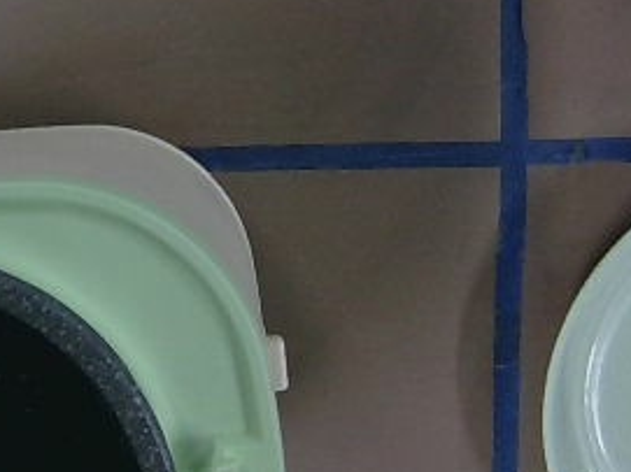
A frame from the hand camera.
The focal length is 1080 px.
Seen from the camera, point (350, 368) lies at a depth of 17.4 inches.
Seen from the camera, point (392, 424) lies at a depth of 17.7 inches.
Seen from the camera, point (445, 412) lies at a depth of 17.7 inches.
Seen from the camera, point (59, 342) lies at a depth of 9.5 inches.
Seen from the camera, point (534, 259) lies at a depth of 17.2 inches.
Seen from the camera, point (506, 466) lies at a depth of 18.0 inches.
